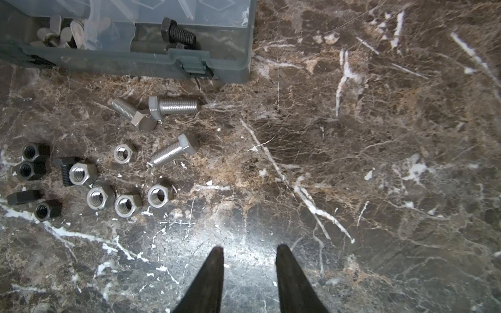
(1) To get the silver screw located at (186, 145) sliding toward the black screw located at (65, 162), which side of it do I hit, left or right, camera view?
Solution: Right.
(2) If the silver screw located at (186, 145) stays put and the black screw located at (65, 162) is nudged so they touch, which way is the black screw located at (65, 162) nudged, right or left, as the camera sees it?
Solution: Right.
